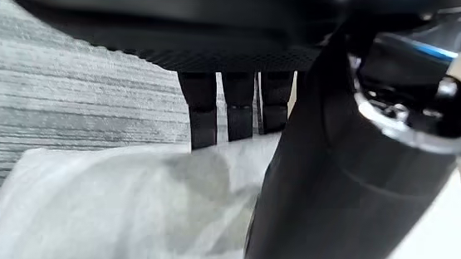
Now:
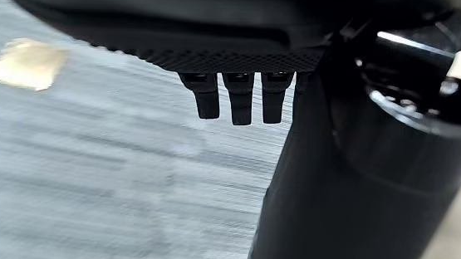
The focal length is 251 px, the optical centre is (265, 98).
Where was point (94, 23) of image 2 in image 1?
on the gripper
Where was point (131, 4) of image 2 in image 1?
on the gripper
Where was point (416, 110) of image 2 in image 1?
on the gripper
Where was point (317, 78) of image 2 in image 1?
on the gripper
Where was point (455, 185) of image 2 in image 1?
on the gripper
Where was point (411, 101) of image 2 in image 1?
on the gripper
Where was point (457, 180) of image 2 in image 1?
on the gripper
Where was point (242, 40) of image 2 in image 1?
on the gripper
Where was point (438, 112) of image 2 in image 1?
on the gripper
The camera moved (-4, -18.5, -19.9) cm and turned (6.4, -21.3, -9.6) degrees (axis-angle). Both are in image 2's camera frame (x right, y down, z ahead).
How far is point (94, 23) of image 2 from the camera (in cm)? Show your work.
Match in image 1: it moves with the camera, so can't triangulate
Depth by eye ≈ 6.0 cm
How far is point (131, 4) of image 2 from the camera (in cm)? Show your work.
Match in image 1: it moves with the camera, so can't triangulate
Depth by eye ≈ 5.6 cm
